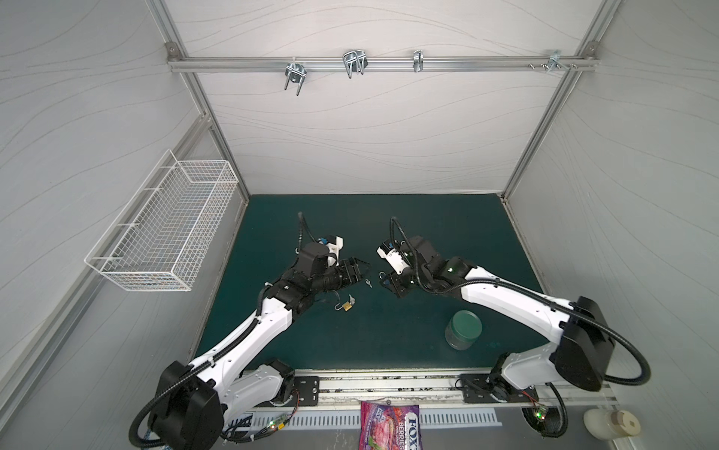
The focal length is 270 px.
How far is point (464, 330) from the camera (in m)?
0.76
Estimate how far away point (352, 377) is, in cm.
78.5
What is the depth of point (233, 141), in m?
1.05
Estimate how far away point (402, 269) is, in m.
0.72
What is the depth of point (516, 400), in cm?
73.7
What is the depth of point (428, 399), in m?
0.74
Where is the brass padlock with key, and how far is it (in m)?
(346, 306), 0.904 m
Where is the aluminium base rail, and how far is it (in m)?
(422, 389), 0.768 m
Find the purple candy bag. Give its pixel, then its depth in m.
(376, 419), 0.691 m
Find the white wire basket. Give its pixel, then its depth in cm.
(161, 243), 69.1 cm
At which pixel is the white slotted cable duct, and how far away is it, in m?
(295, 419), 0.714 m
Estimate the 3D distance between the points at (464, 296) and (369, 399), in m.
0.42
